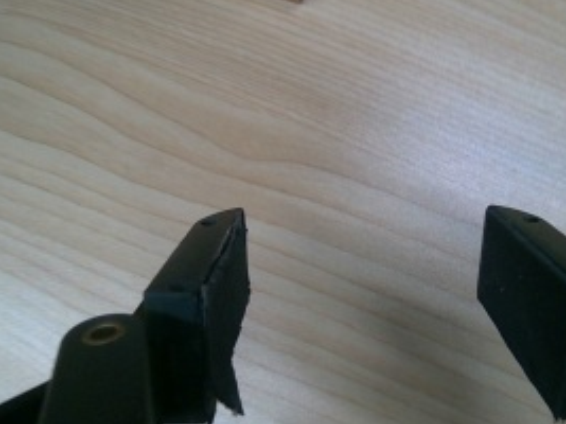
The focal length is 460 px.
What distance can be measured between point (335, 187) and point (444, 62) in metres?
0.059

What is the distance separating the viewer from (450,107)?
15.0cm

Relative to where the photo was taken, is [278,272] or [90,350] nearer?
[90,350]

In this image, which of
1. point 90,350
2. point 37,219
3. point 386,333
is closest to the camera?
point 90,350

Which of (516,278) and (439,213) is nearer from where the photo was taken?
(516,278)

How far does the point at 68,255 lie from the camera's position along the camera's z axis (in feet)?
0.521

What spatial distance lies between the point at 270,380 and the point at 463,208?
7.9cm

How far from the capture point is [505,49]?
0.499 ft

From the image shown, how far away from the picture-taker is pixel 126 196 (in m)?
0.161

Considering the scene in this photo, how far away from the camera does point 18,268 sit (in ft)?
0.527

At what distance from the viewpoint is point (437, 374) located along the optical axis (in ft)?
0.428

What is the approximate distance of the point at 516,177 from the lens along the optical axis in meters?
0.141

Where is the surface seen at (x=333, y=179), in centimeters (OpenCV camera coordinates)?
(1.7, -1.1, 15.0)

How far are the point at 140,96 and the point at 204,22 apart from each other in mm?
37

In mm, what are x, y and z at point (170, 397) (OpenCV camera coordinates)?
(-17, 29, 73)

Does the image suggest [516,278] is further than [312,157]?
No

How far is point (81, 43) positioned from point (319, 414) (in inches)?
6.18

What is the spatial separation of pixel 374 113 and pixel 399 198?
0.102 feet

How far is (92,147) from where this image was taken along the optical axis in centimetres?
16.8

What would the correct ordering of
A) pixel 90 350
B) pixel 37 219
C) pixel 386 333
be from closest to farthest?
pixel 90 350, pixel 386 333, pixel 37 219

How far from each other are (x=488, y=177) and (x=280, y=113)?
7.2 centimetres

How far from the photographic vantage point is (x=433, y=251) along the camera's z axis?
0.139 metres

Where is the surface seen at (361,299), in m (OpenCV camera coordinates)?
(0.024, 0.027, 0.139)
